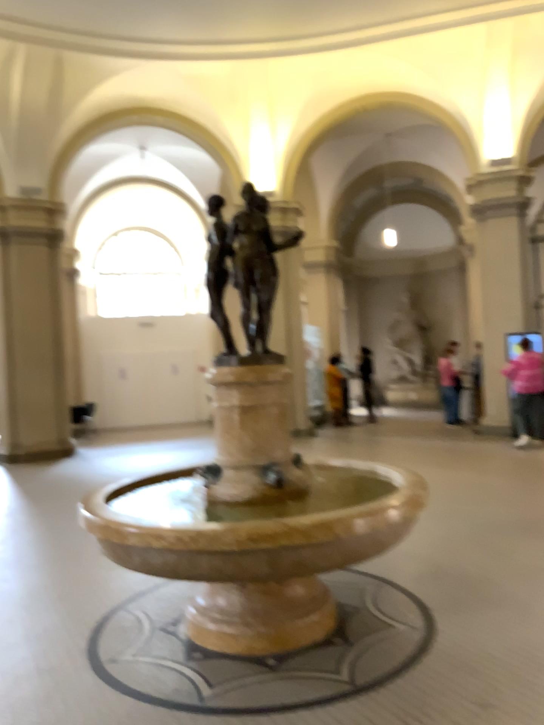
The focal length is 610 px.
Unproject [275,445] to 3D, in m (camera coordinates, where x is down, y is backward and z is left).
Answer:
(0.48, -3.47, -0.01)

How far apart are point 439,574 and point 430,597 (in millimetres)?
381

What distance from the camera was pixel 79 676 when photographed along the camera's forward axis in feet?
9.97

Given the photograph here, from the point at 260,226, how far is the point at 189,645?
7.63 ft

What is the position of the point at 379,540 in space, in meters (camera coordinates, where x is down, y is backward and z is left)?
(0.84, -2.84, -0.49)

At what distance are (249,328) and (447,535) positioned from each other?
8.31 ft

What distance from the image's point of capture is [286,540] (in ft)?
8.82

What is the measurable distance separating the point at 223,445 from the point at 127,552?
827 millimetres

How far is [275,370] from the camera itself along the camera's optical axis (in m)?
3.45

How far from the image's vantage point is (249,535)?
2.67 m

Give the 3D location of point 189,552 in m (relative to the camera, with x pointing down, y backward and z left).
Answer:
(0.85, -2.71, 0.37)

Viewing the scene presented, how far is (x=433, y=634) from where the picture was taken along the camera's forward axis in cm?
325

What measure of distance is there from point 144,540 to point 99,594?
5.32ft

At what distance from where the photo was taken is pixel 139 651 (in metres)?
3.26

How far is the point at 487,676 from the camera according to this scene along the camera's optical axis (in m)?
2.82

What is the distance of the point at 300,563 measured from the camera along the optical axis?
272 cm

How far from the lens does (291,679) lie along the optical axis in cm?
289
